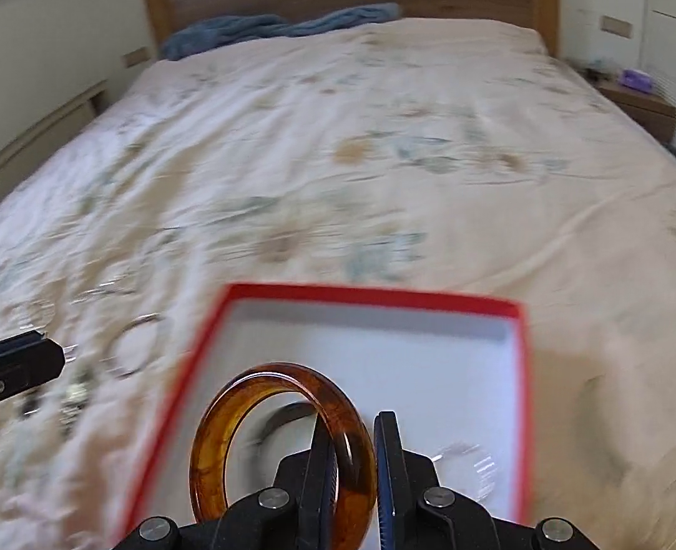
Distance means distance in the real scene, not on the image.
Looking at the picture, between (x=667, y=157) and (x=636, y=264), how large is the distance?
369mm

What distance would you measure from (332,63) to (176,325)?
2.874ft

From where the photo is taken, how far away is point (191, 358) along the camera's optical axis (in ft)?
0.765

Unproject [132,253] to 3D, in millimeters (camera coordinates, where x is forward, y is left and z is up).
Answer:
(404, 239, 31)

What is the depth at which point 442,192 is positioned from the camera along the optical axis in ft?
1.274

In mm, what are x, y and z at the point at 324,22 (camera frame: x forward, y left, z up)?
(1170, 57, 911)

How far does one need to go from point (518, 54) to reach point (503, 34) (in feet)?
0.471

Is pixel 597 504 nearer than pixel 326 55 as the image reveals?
Yes

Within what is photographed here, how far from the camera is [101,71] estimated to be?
1.698 metres

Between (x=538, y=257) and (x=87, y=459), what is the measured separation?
1.299ft

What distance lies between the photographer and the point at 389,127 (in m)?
0.549

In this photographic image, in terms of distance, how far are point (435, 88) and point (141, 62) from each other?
70.29 inches

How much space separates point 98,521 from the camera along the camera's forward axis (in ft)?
0.620

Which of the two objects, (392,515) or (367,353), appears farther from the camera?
(367,353)

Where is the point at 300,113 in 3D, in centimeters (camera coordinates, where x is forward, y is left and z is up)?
(64.6, 6.8, 29.0)

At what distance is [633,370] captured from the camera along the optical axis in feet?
0.674

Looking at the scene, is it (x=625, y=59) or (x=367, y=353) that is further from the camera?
(x=625, y=59)

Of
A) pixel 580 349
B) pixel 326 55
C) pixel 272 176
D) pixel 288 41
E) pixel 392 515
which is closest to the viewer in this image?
pixel 392 515

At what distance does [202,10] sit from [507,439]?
1.970 metres

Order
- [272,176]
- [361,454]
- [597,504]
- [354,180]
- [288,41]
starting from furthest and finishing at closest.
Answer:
[288,41]
[272,176]
[354,180]
[597,504]
[361,454]

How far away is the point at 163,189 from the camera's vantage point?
48.9 cm

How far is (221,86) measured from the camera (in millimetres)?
952

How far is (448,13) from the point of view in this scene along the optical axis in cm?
130.1
